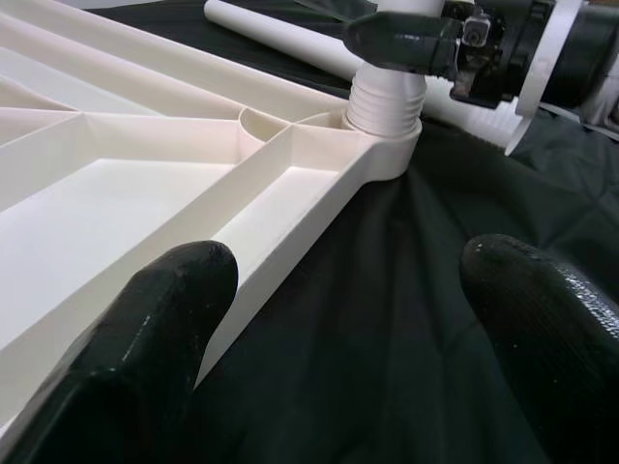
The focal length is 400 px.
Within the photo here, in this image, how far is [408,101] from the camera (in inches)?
9.13

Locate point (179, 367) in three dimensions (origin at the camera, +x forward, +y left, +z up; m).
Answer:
(0.070, 0.024, -0.024)

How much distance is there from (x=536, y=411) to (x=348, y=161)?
187 millimetres

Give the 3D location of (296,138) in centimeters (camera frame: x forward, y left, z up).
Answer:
(23.7, 1.0, 5.6)

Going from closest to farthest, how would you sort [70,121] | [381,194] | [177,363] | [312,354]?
[177,363] → [312,354] → [70,121] → [381,194]

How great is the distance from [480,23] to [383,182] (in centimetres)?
11.0

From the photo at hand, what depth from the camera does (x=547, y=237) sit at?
24.0 centimetres

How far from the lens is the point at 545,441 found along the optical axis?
6.9cm

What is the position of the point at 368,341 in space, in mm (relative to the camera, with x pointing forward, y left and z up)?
(167, -24, -47)

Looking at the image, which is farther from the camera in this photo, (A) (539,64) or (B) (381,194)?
(B) (381,194)

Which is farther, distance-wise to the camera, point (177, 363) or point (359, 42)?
point (359, 42)

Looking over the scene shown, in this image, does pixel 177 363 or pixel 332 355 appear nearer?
pixel 177 363

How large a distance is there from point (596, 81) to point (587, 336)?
7.05 inches

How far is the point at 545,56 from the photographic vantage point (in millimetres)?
186

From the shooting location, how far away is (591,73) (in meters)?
0.18

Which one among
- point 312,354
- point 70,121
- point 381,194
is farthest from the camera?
point 381,194

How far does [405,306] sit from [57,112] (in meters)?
0.21

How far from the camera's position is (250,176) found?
0.680 feet

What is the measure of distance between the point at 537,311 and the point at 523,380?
14 millimetres

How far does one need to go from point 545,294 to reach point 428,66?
0.17 meters

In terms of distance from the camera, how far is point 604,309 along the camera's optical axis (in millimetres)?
64

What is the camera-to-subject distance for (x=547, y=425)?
0.221 feet

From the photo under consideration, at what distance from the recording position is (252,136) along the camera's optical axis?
0.744 ft
